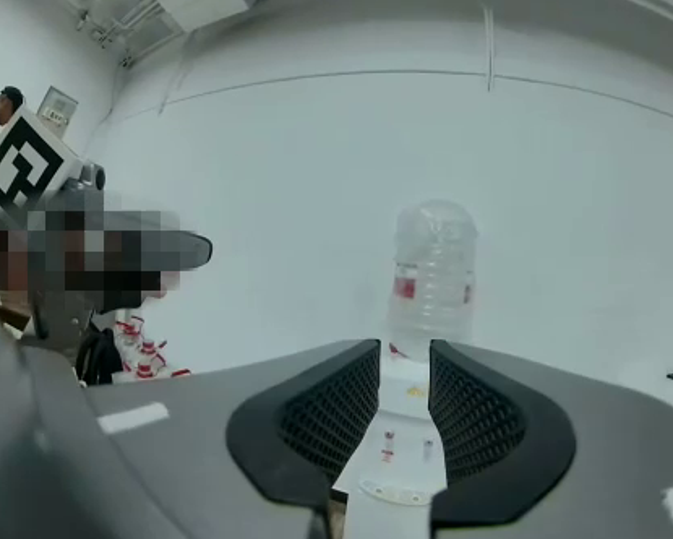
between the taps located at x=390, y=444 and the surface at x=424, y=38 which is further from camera the surface at x=424, y=38
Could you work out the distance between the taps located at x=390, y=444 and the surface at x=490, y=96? 135.7 centimetres
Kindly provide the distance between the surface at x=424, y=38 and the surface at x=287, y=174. 103.2 centimetres
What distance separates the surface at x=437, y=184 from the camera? 85.5 centimetres
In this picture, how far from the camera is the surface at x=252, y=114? 125.9 centimetres
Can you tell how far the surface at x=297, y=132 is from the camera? 111.9 centimetres
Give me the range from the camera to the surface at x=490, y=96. 76.0 centimetres
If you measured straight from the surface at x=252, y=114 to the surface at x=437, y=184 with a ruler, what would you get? 113.6 centimetres
